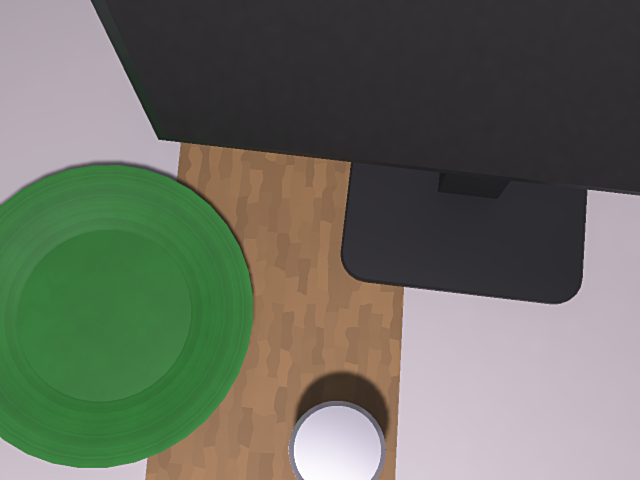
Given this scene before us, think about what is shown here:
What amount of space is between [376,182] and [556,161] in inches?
7.74

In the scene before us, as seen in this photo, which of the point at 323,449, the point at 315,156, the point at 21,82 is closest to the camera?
the point at 323,449

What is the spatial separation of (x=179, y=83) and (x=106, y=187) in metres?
0.234

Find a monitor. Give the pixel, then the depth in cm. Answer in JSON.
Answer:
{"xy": [415, 111], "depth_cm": 63.5}

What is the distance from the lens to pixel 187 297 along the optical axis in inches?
32.66

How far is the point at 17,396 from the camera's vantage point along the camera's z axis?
801mm

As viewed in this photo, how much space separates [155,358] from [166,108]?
0.796ft

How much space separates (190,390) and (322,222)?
0.633ft

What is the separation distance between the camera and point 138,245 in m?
0.840

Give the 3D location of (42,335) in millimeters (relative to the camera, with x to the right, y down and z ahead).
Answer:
(-247, 85, 821)

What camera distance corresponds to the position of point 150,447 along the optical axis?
78.5 cm

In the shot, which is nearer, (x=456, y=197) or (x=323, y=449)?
(x=323, y=449)

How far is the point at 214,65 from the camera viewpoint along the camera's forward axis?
0.599 metres

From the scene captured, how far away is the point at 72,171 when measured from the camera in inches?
32.99

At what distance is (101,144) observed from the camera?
2.846 ft

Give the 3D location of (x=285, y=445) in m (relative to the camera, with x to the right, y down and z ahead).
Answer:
(-0.030, 0.179, 0.805)

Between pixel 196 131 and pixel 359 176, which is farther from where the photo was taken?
pixel 359 176

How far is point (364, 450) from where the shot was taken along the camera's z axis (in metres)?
0.697
